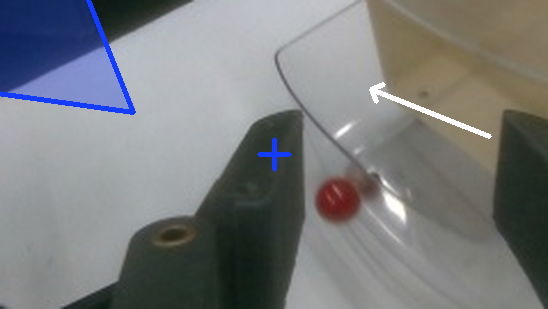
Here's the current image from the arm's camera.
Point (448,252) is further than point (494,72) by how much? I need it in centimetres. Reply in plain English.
Roughly 6.2 cm farther from the camera.
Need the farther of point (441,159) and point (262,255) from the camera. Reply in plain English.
My answer is point (441,159).
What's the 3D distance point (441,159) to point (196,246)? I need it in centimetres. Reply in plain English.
I get 19.6 cm.
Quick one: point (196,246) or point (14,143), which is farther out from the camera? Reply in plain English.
Point (14,143) is deeper.
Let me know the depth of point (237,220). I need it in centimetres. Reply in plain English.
Its depth is about 7.4 cm.
